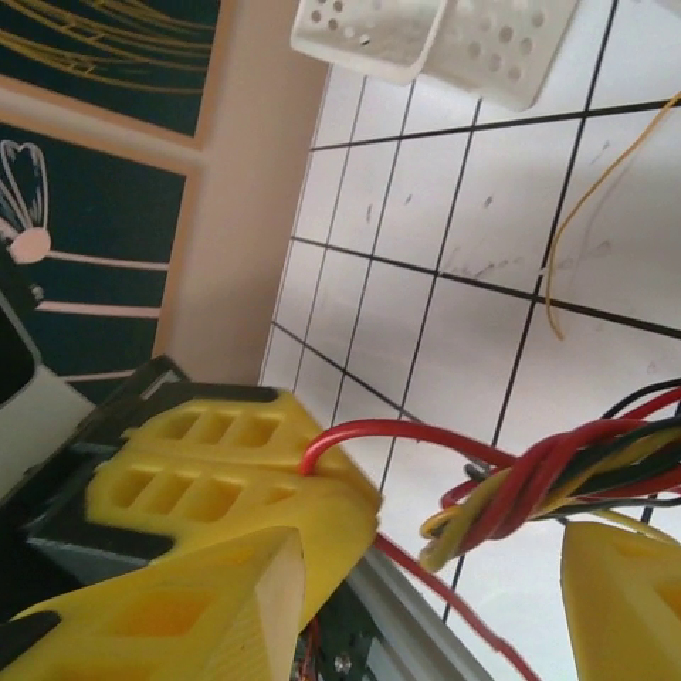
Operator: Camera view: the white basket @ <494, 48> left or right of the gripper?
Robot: Right.
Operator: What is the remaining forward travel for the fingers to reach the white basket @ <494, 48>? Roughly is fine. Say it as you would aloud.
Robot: Two hundred sixty-eight millimetres.
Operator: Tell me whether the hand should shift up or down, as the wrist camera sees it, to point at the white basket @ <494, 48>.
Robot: Up.
